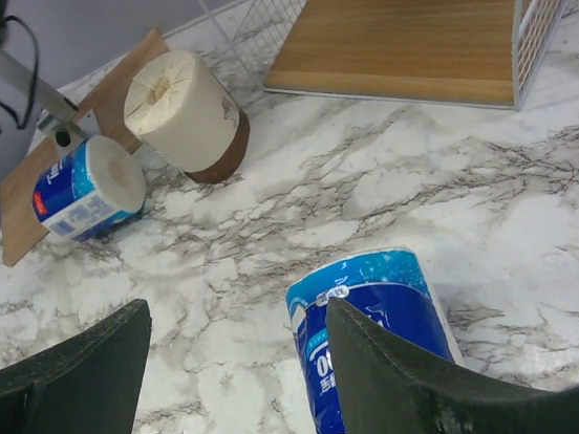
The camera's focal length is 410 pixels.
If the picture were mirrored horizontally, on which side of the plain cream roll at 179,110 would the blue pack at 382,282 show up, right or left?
left
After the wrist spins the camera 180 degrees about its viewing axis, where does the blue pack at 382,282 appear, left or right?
left
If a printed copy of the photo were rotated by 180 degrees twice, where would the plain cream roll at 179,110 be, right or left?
left
